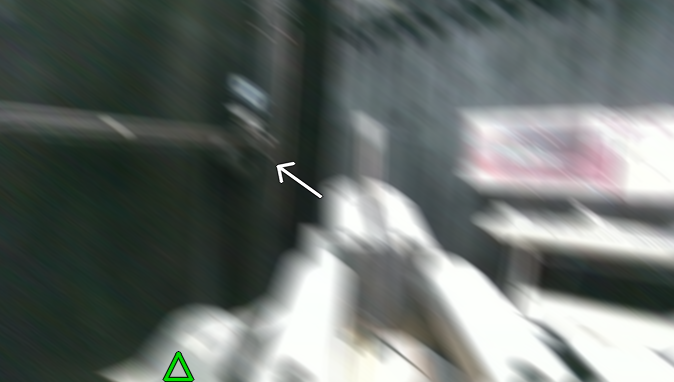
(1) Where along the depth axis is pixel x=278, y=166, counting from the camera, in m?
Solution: 1.61 metres
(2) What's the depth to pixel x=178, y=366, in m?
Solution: 0.05 metres
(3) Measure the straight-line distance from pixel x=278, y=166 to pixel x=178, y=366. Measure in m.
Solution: 1.59 metres
